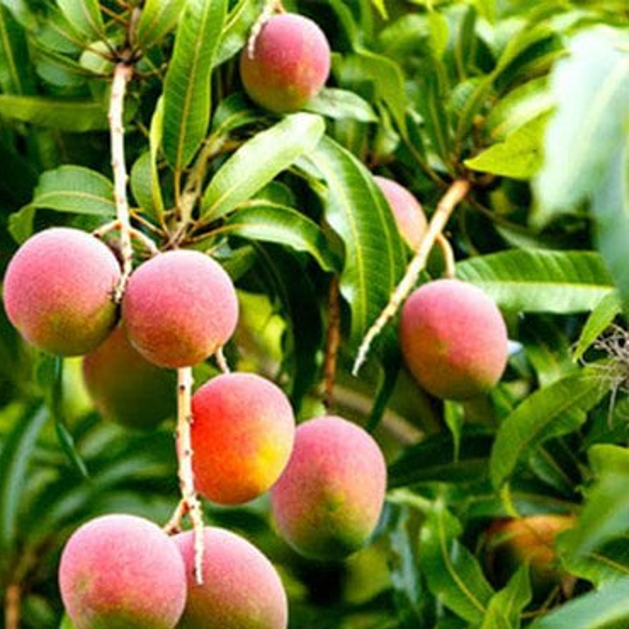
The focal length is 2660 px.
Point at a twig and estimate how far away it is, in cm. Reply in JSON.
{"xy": [121, 170], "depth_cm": 177.9}
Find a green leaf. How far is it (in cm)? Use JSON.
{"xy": [357, 232], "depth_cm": 189.5}
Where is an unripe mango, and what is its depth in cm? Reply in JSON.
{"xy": [230, 604], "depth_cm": 172.7}
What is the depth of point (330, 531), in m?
1.813
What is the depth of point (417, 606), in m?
2.058
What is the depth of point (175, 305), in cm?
168.4
